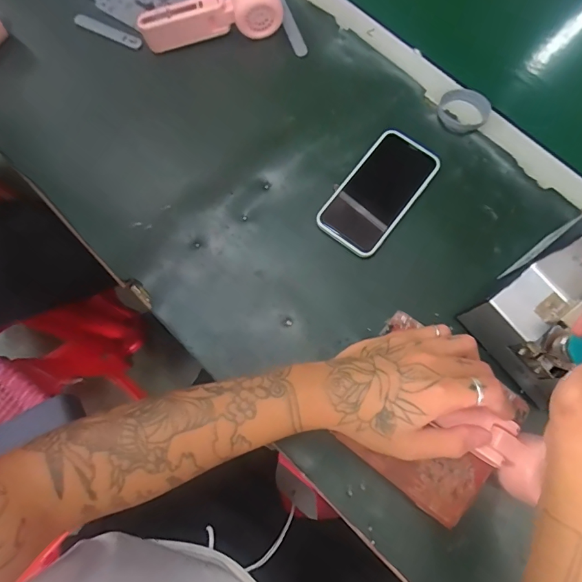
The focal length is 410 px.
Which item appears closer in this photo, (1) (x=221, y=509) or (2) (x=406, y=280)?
(2) (x=406, y=280)

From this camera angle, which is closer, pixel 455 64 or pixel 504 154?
pixel 504 154

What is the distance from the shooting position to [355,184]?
45.7cm

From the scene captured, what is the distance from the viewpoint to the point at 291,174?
18.43 inches

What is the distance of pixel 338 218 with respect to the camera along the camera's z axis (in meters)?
0.449

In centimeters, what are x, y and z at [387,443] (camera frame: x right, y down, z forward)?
(7.5, 11.8, 32.0)

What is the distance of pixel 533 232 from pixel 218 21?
0.429m

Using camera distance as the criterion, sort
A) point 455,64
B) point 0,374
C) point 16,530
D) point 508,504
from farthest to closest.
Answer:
point 455,64 → point 0,374 → point 508,504 → point 16,530

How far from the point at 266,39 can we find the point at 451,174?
10.94 inches

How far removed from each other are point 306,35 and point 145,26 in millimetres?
189

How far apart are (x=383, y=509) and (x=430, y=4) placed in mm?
1374

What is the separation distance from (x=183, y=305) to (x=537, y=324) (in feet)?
1.075

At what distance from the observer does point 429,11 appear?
122.7 centimetres

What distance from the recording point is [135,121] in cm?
58.0

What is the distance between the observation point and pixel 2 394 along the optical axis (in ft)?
2.106

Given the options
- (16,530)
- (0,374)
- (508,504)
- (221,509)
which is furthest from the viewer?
(0,374)

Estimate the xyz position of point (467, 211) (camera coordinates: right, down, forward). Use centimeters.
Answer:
(19.6, -8.9, 45.9)

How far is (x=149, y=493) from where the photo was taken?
33.0 centimetres

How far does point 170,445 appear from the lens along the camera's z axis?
0.321 metres

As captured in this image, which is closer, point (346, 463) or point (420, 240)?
point (346, 463)

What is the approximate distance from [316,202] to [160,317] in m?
0.205

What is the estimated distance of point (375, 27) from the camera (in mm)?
515

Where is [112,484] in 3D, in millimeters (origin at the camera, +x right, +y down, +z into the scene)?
(-136, 146, 314)
